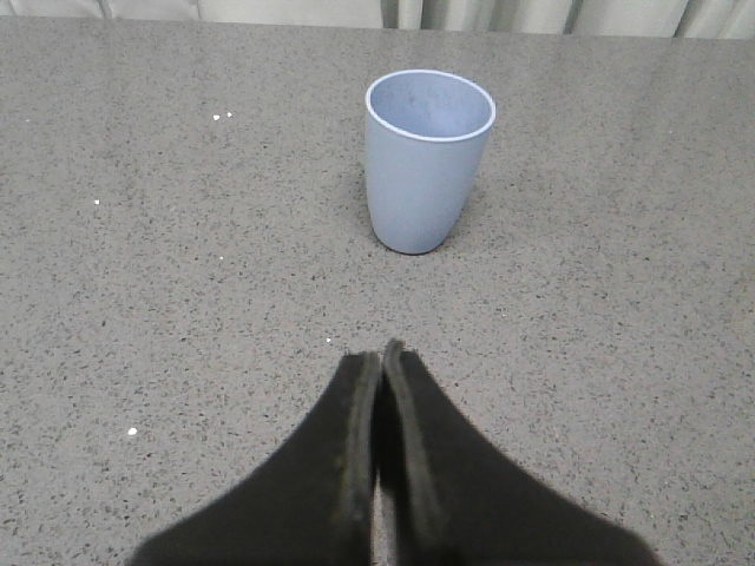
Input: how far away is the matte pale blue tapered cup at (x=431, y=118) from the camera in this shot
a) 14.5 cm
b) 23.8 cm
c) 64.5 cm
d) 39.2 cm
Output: d
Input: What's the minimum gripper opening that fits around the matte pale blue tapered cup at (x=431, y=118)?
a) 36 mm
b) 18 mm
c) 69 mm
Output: c
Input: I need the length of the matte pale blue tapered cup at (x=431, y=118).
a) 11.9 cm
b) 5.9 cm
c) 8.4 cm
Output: a
